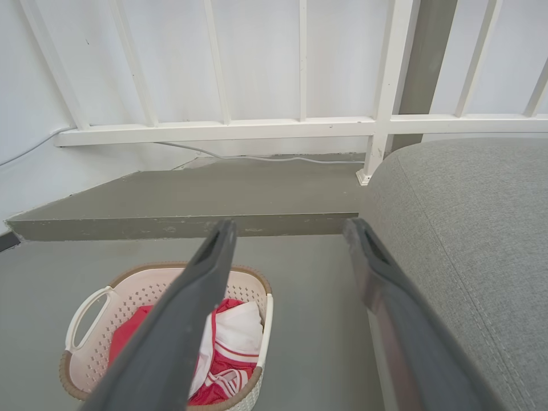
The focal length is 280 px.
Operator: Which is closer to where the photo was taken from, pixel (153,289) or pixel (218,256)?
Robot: pixel (218,256)
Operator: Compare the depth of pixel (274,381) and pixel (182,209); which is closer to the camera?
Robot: pixel (274,381)
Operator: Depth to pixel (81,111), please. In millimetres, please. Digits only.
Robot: 732
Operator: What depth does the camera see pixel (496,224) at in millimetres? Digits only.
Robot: 265
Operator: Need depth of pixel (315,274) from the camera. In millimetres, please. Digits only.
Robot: 645
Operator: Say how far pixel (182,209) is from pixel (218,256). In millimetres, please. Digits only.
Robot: 711
